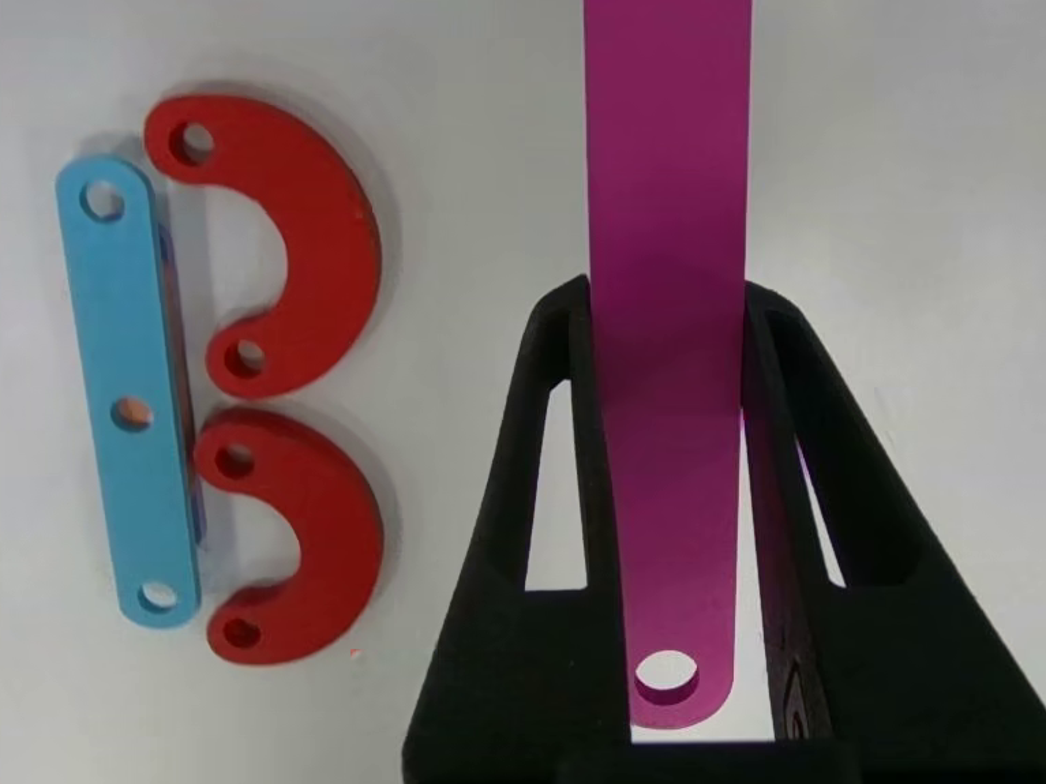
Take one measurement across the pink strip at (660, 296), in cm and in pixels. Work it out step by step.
Real span ~ 2.0 cm
Endpoints: (591, 296), (743, 296)
Span in the image = 743 - 591 = 152 px
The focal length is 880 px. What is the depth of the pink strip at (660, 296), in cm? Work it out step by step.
Depth = focal length * real span / span in the image = 880 * 2.0 / 152 = 11.6 cm
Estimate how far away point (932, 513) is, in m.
0.236
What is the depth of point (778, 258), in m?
0.213
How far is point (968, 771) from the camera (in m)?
0.064
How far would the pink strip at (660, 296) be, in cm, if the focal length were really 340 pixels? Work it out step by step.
Depth = focal length * real span / span in the image = 340 * 2.0 / 152 = 4.5 cm
